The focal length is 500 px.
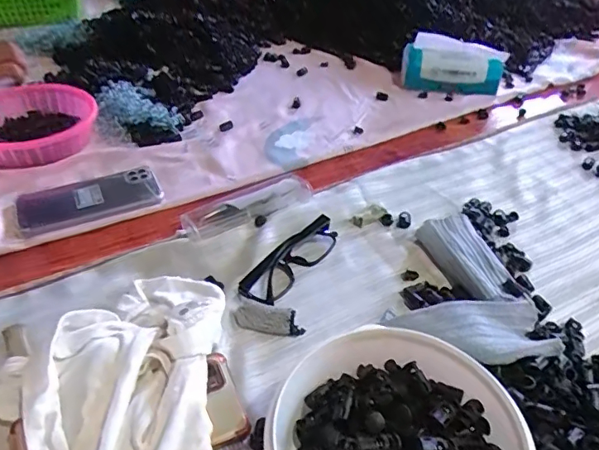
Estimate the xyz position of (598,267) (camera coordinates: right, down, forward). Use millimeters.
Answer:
(319, 45, 535)

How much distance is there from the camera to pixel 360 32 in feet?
3.431

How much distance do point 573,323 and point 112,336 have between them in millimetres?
416

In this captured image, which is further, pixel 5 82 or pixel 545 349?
pixel 5 82

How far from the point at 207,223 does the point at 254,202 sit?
61 mm

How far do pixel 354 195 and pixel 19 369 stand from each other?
0.397 meters

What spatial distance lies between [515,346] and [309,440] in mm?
188

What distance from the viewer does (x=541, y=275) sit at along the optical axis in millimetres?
523

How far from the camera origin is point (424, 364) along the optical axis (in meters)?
0.380

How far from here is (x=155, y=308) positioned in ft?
1.537

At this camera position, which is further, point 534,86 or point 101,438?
point 534,86

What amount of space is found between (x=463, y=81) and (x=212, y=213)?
511 millimetres

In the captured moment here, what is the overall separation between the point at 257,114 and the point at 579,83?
0.572 meters

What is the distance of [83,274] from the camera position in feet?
1.798

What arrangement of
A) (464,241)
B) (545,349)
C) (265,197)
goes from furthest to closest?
(265,197) > (464,241) > (545,349)

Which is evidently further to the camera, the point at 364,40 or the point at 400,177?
the point at 364,40

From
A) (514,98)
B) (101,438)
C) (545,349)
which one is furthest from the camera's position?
(514,98)

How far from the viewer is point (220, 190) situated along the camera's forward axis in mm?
667

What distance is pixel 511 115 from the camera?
2.651 ft

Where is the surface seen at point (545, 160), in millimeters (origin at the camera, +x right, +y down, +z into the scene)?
(341, -89, 697)

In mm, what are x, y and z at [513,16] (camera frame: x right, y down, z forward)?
(443, -433, 1042)

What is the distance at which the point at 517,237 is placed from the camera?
571 mm

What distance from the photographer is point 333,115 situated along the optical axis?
31.92 inches
